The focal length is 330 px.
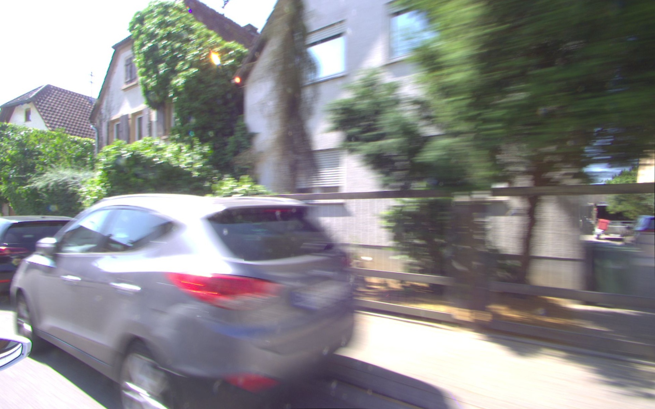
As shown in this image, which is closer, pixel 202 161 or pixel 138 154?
pixel 138 154

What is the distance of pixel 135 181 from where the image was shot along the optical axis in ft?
23.8

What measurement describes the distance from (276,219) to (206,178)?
649 centimetres

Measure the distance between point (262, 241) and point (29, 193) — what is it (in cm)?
1205

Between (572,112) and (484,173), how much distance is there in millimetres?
1215

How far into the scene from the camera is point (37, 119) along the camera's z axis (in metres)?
21.9

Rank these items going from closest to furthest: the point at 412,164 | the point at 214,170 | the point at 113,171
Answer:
1. the point at 412,164
2. the point at 113,171
3. the point at 214,170

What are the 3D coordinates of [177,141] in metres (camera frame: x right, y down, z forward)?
(-4.79, -2.11, 10.66)

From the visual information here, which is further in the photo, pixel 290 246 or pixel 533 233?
pixel 533 233

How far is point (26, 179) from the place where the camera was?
10.9 metres

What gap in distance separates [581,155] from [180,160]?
8.08 meters

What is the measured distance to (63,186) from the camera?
9346mm

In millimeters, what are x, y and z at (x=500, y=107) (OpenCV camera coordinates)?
(1673, -964, 3253)

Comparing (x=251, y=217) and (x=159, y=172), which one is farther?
(x=159, y=172)

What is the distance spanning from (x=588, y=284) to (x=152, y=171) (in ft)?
28.4

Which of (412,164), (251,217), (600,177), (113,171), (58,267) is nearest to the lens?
(251,217)

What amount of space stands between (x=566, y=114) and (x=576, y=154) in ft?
3.02

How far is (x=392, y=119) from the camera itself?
149 inches

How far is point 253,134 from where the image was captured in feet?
30.7

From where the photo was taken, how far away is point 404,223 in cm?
570

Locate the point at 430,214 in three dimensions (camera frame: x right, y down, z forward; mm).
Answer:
(1672, 59, 5466)

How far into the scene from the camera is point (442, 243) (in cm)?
577

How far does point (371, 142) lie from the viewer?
4.67m
